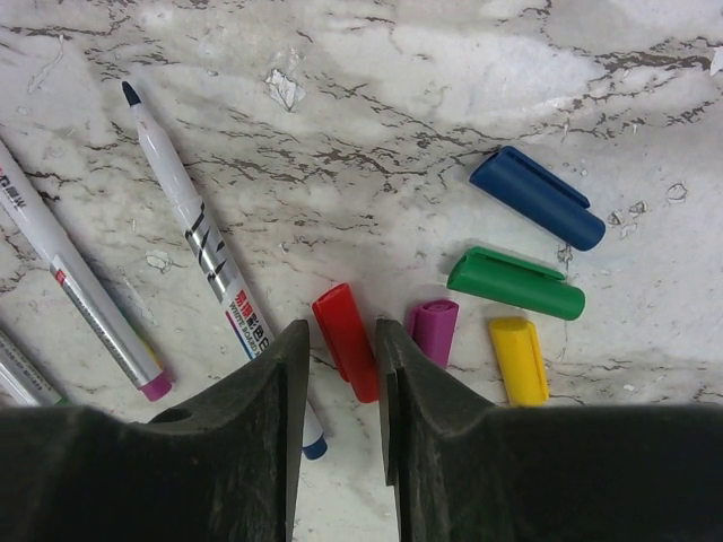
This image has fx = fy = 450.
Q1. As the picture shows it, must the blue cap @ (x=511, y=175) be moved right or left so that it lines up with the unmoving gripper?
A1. left

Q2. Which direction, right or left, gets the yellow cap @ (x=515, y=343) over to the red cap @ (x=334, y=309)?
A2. left

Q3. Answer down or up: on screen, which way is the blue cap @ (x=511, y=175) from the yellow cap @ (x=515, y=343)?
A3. up

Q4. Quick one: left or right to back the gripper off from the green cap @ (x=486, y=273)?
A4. left

